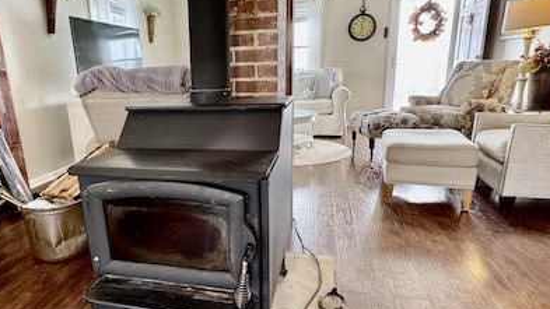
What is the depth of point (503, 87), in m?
3.459
